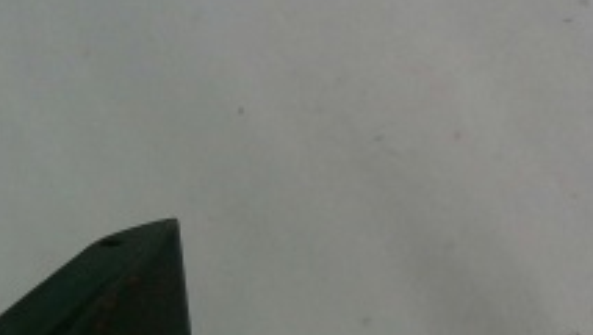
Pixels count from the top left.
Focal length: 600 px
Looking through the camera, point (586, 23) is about 0.178 metres away.
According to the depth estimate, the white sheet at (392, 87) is 0.188 metres from the camera.
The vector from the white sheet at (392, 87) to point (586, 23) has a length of 0.063 metres.
